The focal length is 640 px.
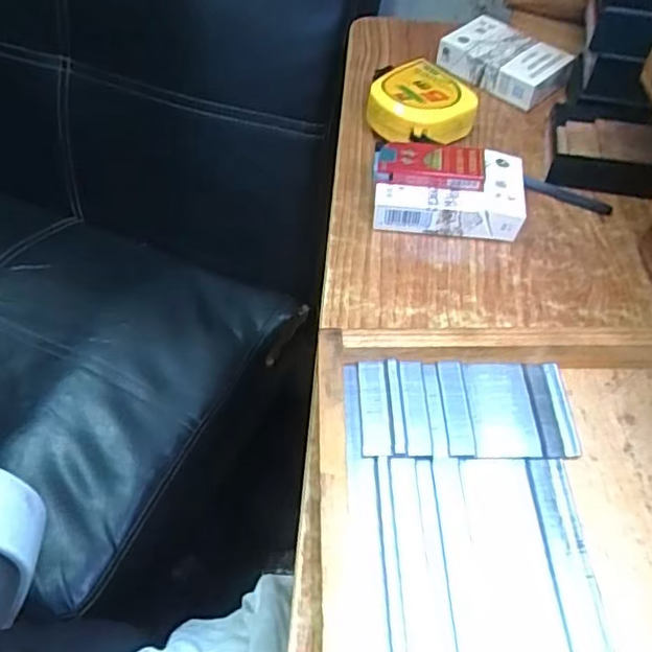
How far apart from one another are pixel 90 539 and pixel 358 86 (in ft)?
1.654

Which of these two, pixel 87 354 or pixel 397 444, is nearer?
pixel 397 444

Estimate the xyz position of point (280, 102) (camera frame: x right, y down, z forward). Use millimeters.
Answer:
(-52, -254, 725)

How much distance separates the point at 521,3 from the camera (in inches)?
19.96

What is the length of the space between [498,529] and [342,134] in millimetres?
293

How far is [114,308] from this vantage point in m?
0.783

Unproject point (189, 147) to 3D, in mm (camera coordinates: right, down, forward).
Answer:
(-175, -229, 816)

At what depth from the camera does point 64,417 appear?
71.1cm

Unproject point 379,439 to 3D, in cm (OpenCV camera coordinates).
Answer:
(2.5, 5.3, 30.0)

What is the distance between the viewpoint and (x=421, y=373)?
0.324 m

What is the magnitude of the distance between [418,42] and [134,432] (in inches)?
19.44

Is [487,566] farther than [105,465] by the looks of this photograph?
No

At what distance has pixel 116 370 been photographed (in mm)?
741

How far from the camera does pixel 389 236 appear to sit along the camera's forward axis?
1.299 ft

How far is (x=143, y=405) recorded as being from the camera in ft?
2.371

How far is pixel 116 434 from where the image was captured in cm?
70.7

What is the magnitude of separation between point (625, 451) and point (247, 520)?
0.630m

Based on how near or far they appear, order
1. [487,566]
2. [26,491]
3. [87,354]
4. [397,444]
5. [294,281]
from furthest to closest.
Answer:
1. [294,281]
2. [87,354]
3. [26,491]
4. [397,444]
5. [487,566]

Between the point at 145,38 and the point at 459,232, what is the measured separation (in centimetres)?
52.8

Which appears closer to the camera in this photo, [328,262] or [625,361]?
[625,361]

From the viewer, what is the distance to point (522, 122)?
47.1 cm

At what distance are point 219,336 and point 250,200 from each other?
179mm

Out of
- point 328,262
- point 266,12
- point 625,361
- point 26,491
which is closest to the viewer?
point 625,361
